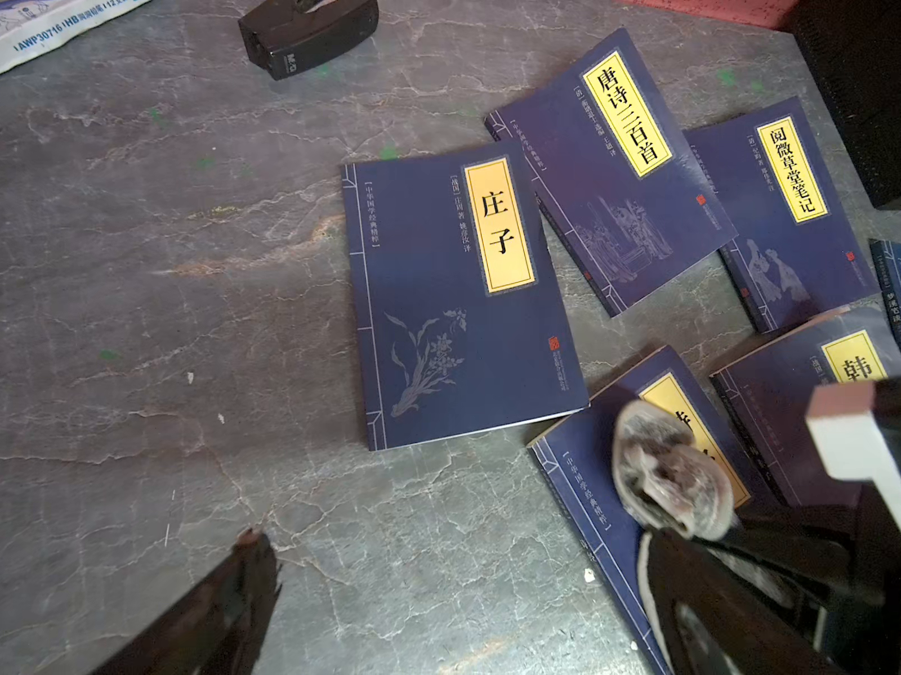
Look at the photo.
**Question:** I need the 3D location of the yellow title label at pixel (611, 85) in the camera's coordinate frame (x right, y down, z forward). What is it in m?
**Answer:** (0.122, -0.192, 0.312)

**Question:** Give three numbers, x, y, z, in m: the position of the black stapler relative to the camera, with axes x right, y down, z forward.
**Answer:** (-0.120, -0.202, 0.274)

